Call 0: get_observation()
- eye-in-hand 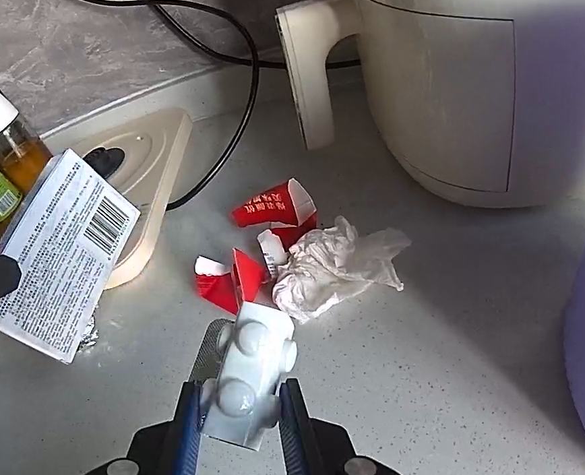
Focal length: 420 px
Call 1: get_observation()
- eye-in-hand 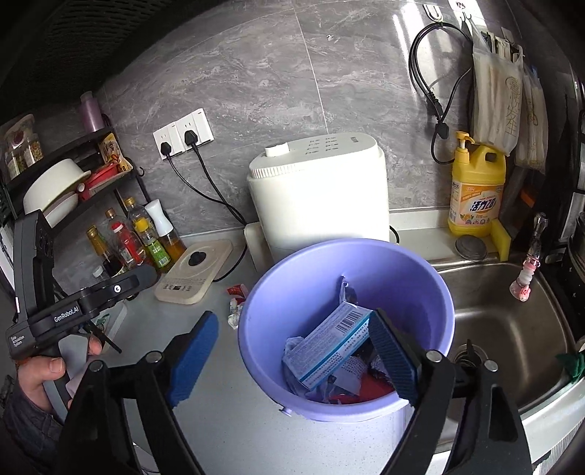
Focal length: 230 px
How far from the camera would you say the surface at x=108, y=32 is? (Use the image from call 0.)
Looks like 36.4 cm.
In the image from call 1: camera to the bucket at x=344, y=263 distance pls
It's about 26.7 cm away.
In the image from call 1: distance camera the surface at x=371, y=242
About 24.4 cm.
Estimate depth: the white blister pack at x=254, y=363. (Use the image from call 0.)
Close to 10.8 cm.
